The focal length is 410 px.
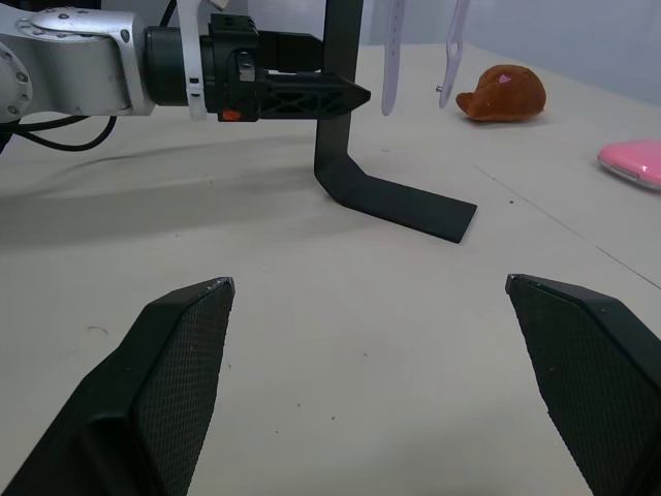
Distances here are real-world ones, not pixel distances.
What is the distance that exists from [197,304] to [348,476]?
100 mm

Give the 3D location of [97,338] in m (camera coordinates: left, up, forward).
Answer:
(0.115, -0.044, 0.196)

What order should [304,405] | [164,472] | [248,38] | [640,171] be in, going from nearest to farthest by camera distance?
[164,472] < [304,405] < [248,38] < [640,171]

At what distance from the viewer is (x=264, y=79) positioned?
0.250m

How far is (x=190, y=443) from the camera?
0.239ft

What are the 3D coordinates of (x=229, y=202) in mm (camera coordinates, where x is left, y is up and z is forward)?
(76, 33, 300)

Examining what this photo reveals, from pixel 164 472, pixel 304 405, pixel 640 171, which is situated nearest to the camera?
pixel 164 472

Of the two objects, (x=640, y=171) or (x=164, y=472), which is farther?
(x=640, y=171)

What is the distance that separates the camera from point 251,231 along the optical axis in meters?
0.270

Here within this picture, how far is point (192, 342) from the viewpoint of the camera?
0.075m

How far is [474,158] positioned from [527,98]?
156mm

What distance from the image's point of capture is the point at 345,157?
0.334 meters

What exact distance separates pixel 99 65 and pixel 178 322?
0.230 meters

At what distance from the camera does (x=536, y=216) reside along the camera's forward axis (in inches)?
11.81

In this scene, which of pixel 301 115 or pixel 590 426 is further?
pixel 301 115

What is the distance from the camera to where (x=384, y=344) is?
0.197m

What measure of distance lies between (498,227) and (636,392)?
23.9cm

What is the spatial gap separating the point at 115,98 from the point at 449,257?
0.757 feet

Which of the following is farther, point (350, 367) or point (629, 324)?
point (350, 367)

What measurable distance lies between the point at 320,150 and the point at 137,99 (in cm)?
12.9

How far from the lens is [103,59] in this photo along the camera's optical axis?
233mm

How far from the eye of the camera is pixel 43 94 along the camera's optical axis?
0.238m

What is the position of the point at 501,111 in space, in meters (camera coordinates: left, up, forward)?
(-0.194, 0.156, 0.462)
